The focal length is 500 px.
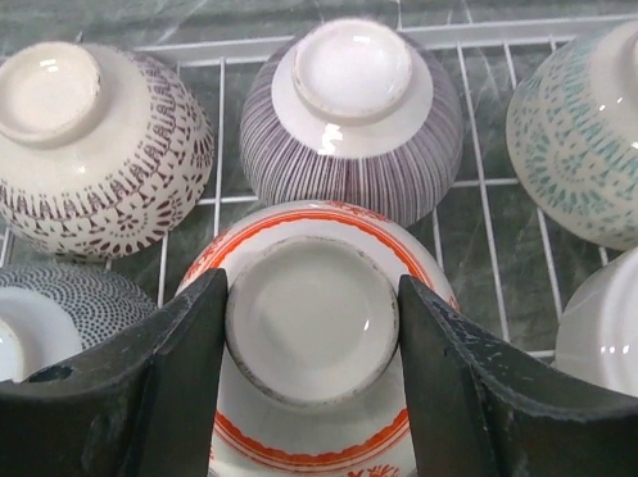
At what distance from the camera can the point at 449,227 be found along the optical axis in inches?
11.37

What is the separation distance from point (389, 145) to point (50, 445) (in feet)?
0.57

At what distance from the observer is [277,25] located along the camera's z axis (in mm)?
341

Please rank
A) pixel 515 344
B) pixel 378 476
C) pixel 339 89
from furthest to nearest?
pixel 515 344, pixel 339 89, pixel 378 476

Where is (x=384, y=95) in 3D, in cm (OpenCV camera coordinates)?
(2.6, -5.7, 19.9)

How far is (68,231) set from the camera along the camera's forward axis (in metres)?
0.22

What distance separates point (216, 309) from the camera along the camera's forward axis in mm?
128

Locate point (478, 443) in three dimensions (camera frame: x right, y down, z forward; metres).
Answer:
(0.024, 0.031, 0.076)

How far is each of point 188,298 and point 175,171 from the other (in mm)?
122

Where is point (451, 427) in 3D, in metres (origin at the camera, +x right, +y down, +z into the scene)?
(0.024, 0.035, 0.093)

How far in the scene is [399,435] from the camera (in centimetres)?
14.8

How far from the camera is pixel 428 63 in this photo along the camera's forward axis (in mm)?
222

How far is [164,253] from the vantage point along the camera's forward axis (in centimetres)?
28.2

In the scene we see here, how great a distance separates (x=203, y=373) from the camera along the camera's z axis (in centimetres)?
11.5

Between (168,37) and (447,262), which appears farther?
(168,37)

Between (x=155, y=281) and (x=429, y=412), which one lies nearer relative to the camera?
(x=429, y=412)

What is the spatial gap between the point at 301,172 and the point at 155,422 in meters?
0.14

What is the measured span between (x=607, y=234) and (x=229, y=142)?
21.3cm

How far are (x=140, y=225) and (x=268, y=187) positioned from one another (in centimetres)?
6.1

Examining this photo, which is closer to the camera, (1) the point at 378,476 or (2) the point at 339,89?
(1) the point at 378,476

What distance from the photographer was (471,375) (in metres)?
0.08

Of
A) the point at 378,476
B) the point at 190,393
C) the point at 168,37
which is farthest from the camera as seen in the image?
the point at 168,37

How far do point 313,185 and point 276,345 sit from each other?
9.2 centimetres
